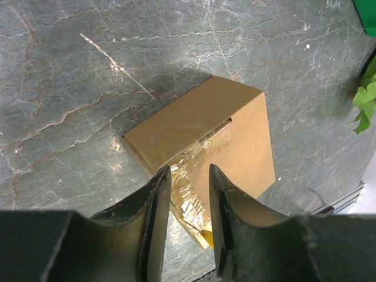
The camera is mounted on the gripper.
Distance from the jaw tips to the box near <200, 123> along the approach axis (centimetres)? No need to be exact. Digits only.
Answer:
3
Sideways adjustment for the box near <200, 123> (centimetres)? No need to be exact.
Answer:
right: 1
